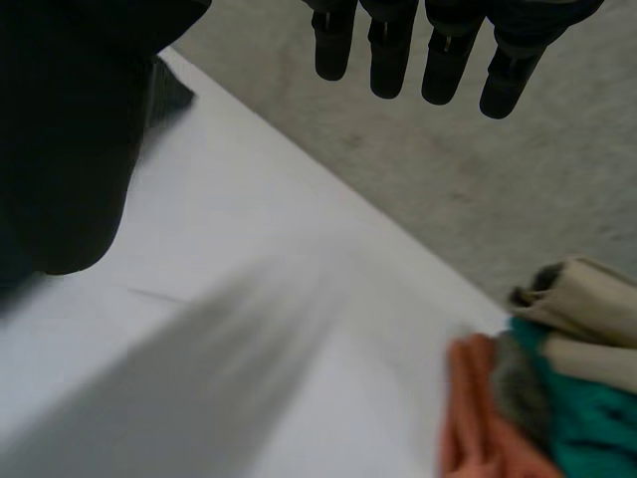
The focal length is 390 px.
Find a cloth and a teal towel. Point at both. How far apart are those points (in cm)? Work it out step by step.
Cloth: at (519, 392), depth ≈ 31.0 cm
Teal towel: at (593, 415), depth ≈ 26.3 cm
Difference across the image ≈ 2.6 cm
Depth difference = 31.0 − 26.3 = 4.7 cm
Total distance = √(difference across the image² + depth difference²) = √(2.6² + 4.7²) = 5.4 cm
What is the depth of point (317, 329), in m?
0.335
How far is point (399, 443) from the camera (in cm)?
28.9
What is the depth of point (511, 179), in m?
0.640
